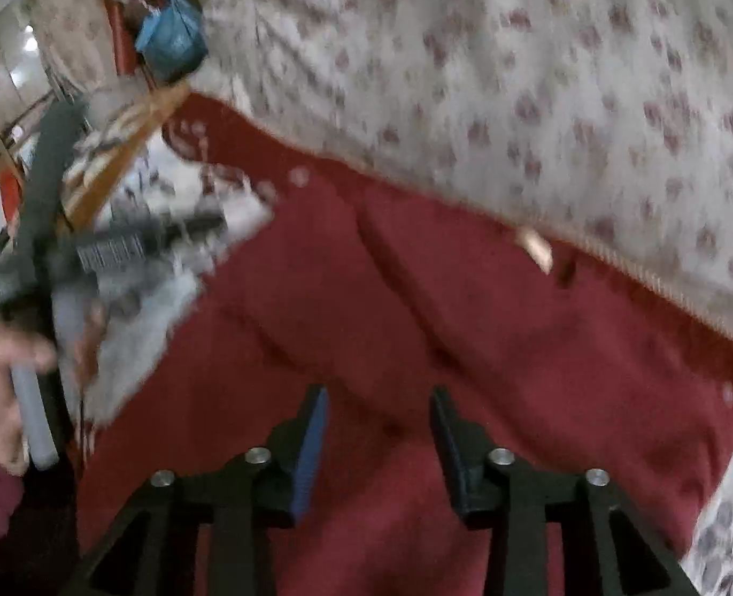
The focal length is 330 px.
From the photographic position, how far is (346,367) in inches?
7.59

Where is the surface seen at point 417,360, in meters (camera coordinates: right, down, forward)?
(0.030, 0.037, 0.193)

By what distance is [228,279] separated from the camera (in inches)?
9.37

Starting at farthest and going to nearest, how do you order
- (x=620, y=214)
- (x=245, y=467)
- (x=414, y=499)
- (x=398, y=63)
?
(x=398, y=63) → (x=620, y=214) → (x=414, y=499) → (x=245, y=467)

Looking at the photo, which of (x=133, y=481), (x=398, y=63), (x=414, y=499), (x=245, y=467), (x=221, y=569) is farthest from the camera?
(x=398, y=63)

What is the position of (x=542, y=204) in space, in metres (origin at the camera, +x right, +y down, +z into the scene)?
(0.181, -0.098, 0.295)

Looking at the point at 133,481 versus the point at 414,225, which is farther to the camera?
the point at 414,225

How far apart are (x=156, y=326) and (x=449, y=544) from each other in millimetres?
277

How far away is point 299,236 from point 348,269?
5.4 cm

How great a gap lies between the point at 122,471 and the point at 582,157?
478 millimetres

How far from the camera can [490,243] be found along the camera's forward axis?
0.853 feet

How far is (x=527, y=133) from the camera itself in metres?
0.273

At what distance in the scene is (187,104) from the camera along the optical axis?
452mm

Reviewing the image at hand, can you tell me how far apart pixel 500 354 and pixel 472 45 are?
32.8 centimetres

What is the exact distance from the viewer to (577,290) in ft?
0.716

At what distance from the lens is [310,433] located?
92mm

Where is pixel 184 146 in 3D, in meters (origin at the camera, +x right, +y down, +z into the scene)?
(-0.292, -0.243, 0.429)

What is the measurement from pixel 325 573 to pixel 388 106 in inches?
17.50

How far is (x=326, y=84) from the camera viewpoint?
399mm

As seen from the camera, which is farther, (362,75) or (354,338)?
(362,75)

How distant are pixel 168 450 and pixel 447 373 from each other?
188 mm

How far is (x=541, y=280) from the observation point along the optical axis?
0.764 feet
